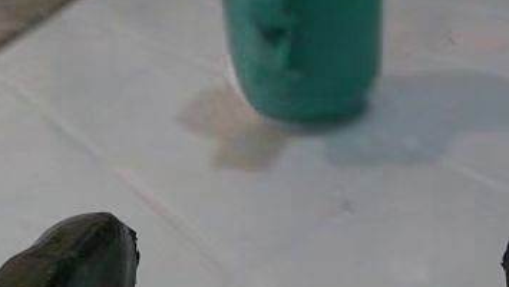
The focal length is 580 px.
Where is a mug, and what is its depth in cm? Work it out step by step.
Location: (300, 9)
Endpoints: (222, 9), (382, 9)
Apparent span = 382 - 222 = 160 px
Physical span ~ 7.3 cm
Depth = focal length * physical span / apparent span = 580 * 7.3 / 160 = 26.5 cm
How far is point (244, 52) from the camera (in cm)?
26.8
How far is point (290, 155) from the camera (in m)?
0.273
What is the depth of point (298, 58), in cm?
25.6
